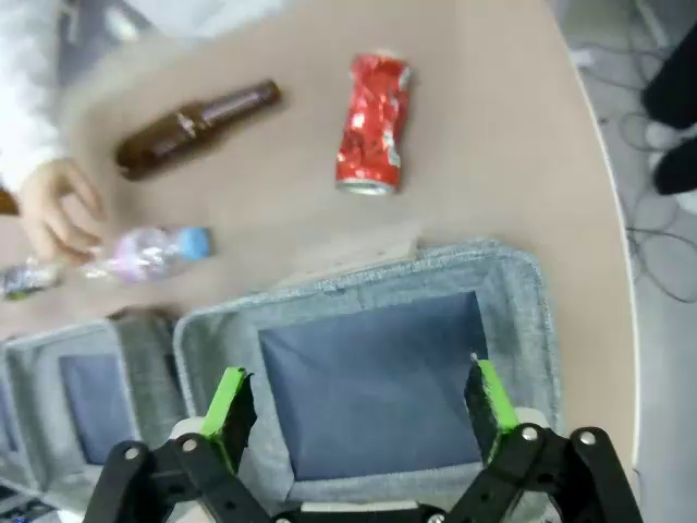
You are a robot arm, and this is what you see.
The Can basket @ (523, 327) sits 268 millimetres from the camera.
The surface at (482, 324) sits 319 millimetres from the camera.
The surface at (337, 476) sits 353 millimetres from the camera.
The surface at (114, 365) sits 420 millimetres from the camera.
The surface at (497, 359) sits 315 millimetres from the camera.
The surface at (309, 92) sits 369 millimetres from the camera.
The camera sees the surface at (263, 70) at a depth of 383 millimetres.
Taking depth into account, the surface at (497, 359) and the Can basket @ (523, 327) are 57 millimetres apart.
